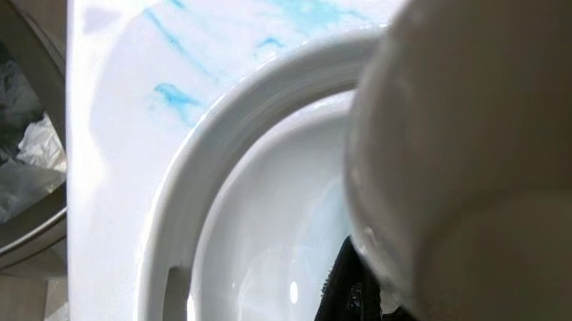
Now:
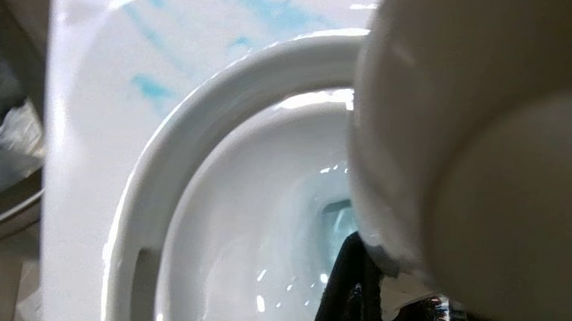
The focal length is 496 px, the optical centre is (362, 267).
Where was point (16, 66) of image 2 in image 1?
[34, 79]
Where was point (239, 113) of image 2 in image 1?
[268, 118]
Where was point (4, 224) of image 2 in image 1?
[29, 242]
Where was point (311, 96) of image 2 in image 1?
[343, 96]
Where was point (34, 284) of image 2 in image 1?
[61, 299]
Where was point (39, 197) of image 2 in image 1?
[64, 213]
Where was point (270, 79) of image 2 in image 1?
[300, 80]
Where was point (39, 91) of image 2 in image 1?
[59, 104]
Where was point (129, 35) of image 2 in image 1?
[150, 40]
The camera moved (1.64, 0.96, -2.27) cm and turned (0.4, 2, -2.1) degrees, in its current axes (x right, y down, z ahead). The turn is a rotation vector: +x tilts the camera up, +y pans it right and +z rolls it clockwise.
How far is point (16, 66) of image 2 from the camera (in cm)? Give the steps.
Match in image 1: (34, 79)
Lens distortion: small
Corrected for the turn = (34, 79) rotated by (-0.4, -2, 2.1) degrees = (17, 66)
Parallax in x = 17 − 16 = 1 px, too small to triangulate
Depth by eye ≈ 44.0 cm
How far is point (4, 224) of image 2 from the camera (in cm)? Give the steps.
Match in image 1: (29, 242)
Lens distortion: small
Corrected for the turn = (29, 242) rotated by (-0.4, -2, 2.1) degrees = (5, 232)
Parallax in y = 232 − 224 = 8 px, too small to triangulate
Depth by eye ≈ 42.6 cm
